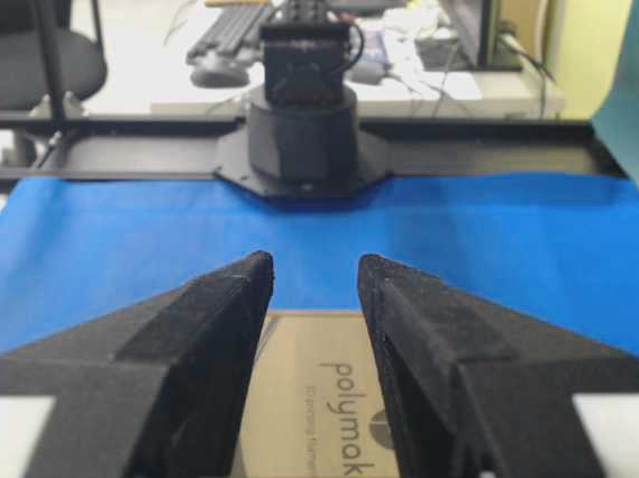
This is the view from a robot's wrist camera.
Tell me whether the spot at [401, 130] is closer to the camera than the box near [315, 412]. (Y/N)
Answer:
N
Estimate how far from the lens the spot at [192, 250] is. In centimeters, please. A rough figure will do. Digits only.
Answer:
50
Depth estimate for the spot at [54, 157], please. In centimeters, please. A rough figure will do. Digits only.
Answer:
63
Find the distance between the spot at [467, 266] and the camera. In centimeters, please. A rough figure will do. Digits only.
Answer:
49
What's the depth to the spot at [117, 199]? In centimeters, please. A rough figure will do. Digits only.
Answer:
56
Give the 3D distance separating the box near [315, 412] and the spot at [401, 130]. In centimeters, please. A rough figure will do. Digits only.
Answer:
36
